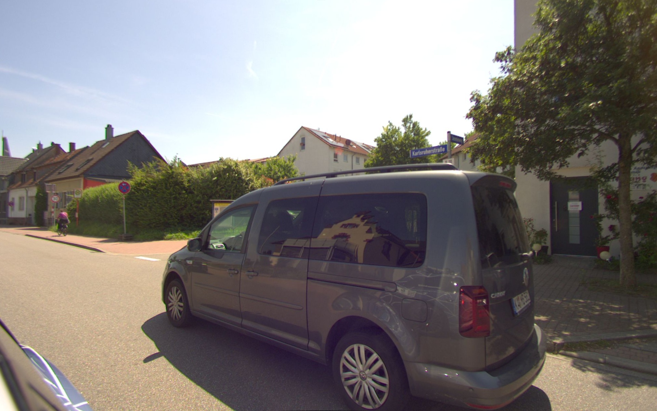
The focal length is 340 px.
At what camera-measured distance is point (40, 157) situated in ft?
158

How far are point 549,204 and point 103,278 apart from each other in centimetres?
868

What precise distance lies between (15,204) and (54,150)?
31.9ft

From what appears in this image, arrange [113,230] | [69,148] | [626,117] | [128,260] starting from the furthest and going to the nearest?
[69,148]
[113,230]
[128,260]
[626,117]

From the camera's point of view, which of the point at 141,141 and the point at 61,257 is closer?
the point at 61,257

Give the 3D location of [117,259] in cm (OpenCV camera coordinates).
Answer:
(-672, 176, 1116)

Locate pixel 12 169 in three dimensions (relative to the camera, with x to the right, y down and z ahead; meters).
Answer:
(-44.62, -4.80, 49.00)

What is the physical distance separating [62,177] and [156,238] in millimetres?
23878

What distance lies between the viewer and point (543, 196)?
1895 millimetres

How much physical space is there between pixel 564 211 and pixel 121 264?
11161 millimetres

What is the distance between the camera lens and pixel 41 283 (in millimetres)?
7170

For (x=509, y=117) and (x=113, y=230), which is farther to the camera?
(x=113, y=230)

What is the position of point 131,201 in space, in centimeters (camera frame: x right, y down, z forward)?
(-1008, -16, 1794)

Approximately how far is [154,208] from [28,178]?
36609 millimetres

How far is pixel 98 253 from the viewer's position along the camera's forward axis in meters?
13.5

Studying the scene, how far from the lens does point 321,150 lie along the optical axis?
49.5 meters

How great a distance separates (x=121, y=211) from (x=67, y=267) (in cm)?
1014

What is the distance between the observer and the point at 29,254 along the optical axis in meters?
12.8

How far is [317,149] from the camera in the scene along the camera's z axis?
5006 centimetres

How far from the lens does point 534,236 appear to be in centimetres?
181

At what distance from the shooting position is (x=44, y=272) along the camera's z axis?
874cm

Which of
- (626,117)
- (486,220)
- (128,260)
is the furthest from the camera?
(128,260)

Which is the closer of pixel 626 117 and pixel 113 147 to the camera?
pixel 626 117
